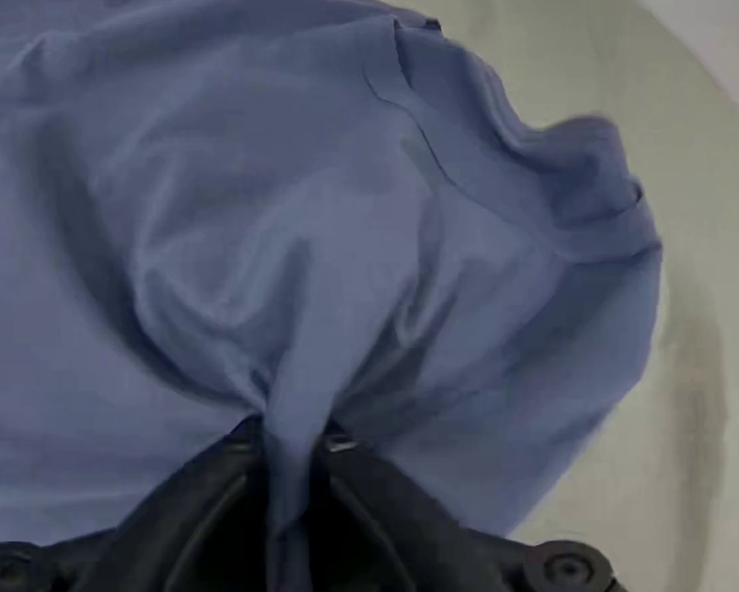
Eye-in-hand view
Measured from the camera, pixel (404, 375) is 14.3 cm away.
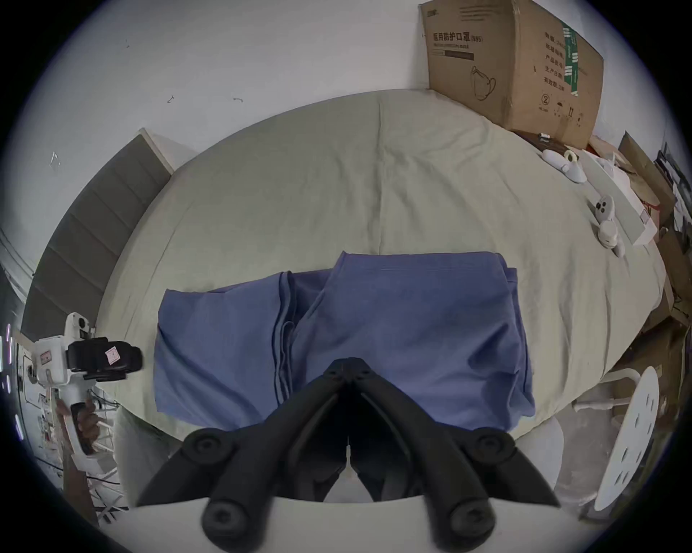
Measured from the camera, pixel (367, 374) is 8.6 cm away.
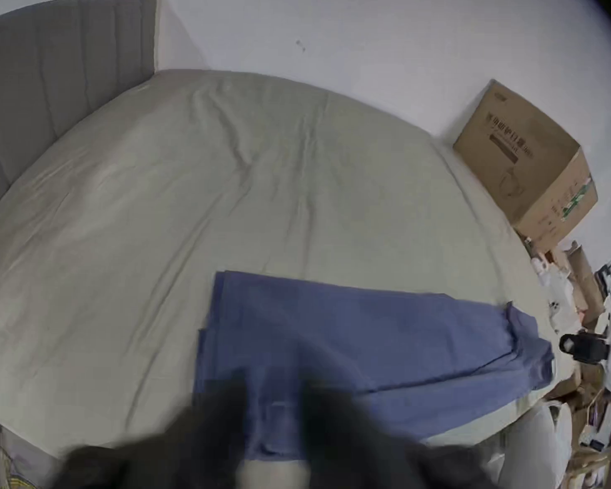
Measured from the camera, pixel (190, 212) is 25.9 cm away.
